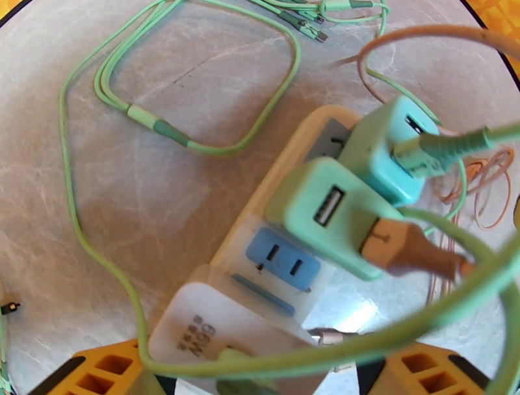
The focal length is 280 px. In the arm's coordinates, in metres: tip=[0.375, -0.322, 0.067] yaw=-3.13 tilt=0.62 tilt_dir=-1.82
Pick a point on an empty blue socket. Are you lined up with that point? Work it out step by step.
Empty blue socket: at (283, 258)
Going straight down, the gripper lands at: (270, 342)
Gap right in the image ≈ 0.011 m
Gap up in the image ≈ 0.030 m
Image right, in the arm's axes = (cos(yaw), sin(yaw)) = (cos(-3.13), sin(-3.13)) = (-1.000, -0.012)
Image up, in the arm's axes = (-sin(yaw), cos(yaw)) = (0.012, -1.000)
Move = gap right × image right + gap up × image up = 0.011 × (-1.000, -0.012) + 0.030 × (0.012, -1.000) = (-0.011, -0.030) m
Goal = tip + move = (0.375, -0.322) + (-0.011, -0.030) = (0.364, -0.352) m
Distance to move = √((-0.011)² + (-0.030)²) = 0.032 m
Lined up (within 0.02 m)? 0.032 ≥ 0.02, so no
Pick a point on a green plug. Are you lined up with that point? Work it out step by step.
Green plug: at (325, 210)
Going straight down, the gripper lands at: (270, 342)
Gap right in the image ≈ 0.013 m
Gap up in the image ≈ 0.047 m
Image right, in the arm's axes = (cos(yaw), sin(yaw)) = (cos(-3.13), sin(-3.13)) = (-1.000, -0.012)
Image up, in the arm's axes = (-sin(yaw), cos(yaw)) = (0.012, -1.000)
Move = gap right × image right + gap up × image up = 0.013 × (-1.000, -0.012) + 0.047 × (0.012, -1.000) = (-0.012, -0.047) m
Goal = tip + move = (0.375, -0.322) + (-0.012, -0.047) = (0.363, -0.369) m
Distance to move = √((-0.012)² + (-0.047)²) = 0.049 m
Lined up (within 0.02 m)? 0.049 ≥ 0.02, so no
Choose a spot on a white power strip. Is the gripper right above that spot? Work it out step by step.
White power strip: at (235, 260)
Going straight down, the gripper lands at: (270, 342)
Gap right in the image ≈ -0.010 m
Gap up in the image ≈ 0.029 m
Image right, in the arm's axes = (cos(yaw), sin(yaw)) = (cos(-3.13), sin(-3.13)) = (-1.000, -0.012)
Image up, in the arm's axes = (-sin(yaw), cos(yaw)) = (0.012, -1.000)
Move = gap right × image right + gap up × image up = -0.010 × (-1.000, -0.012) + 0.029 × (0.012, -1.000) = (0.010, -0.029) m
Goal = tip + move = (0.375, -0.322) + (0.010, -0.029) = (0.385, -0.351) m
Distance to move = √(0.010² + (-0.029)²) = 0.031 m
Lined up (within 0.02 m)? 0.031 ≥ 0.02, so no
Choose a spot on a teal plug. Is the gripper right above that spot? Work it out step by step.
Teal plug: at (380, 147)
Going straight down, the gripper lands at: (270, 342)
Gap right in the image ≈ 0.034 m
Gap up in the image ≈ 0.069 m
Image right, in the arm's axes = (cos(yaw), sin(yaw)) = (cos(-3.13), sin(-3.13)) = (-1.000, -0.012)
Image up, in the arm's axes = (-sin(yaw), cos(yaw)) = (0.012, -1.000)
Move = gap right × image right + gap up × image up = 0.034 × (-1.000, -0.012) + 0.069 × (0.012, -1.000) = (-0.033, -0.069) m
Goal = tip + move = (0.375, -0.322) + (-0.033, -0.069) = (0.342, -0.391) m
Distance to move = √((-0.033)² + (-0.069)²) = 0.076 m
Lined up (within 0.02 m)? 0.076 ≥ 0.02, so no
